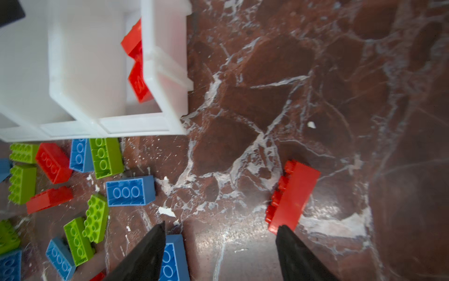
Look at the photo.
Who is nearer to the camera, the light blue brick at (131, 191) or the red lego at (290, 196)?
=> the red lego
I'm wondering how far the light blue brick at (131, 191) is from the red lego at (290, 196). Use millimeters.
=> 187 mm
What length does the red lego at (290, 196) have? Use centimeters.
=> 6.3 cm
